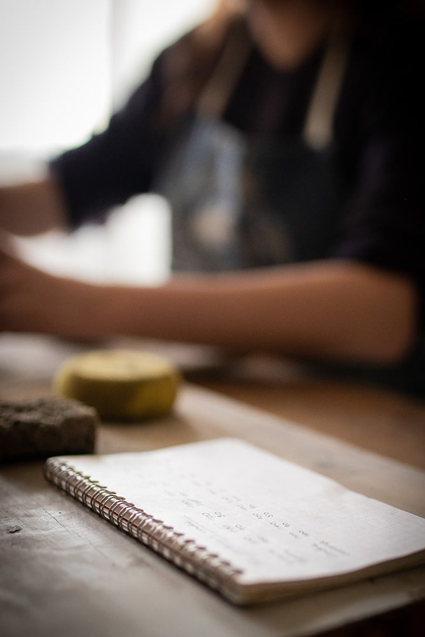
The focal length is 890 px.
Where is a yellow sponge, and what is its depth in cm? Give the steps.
Position in the image: (120, 383)
Opposite edges: (55, 376), (177, 389)
Span in the image = sqrt((177 - 55)**2 + (389 - 376)**2) = 123 px
Actual span ~ 8.9 cm
Distance from the camera = focal length * actual span / span in the image = 890 * 8.9 / 123 = 64.4 cm
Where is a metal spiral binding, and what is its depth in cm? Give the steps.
Position in the image: (145, 529)
Opposite edges: (46, 464), (239, 597)
Span in the image = sqrt((239 - 46)**2 + (597 - 464)**2) = 234 px
Actual span ~ 12.9 cm
Distance from the camera = focal length * actual span / span in the image = 890 * 12.9 / 234 = 49.1 cm
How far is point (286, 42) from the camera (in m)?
0.95
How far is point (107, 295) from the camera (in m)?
0.81
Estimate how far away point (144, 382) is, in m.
0.64
